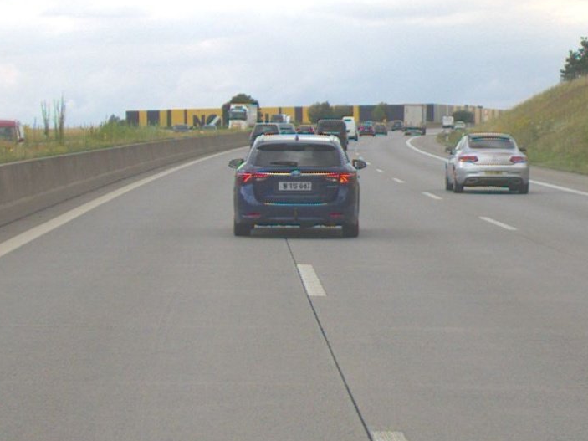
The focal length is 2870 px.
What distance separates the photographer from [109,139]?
69.5m

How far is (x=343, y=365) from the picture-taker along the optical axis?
60.9ft

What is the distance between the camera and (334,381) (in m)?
17.4

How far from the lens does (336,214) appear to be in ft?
125
